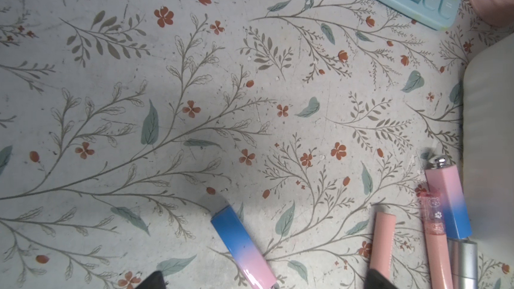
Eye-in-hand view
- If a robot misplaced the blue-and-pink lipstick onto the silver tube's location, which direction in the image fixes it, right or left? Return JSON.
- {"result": "left"}
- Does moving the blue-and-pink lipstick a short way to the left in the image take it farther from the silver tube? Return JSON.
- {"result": "yes"}
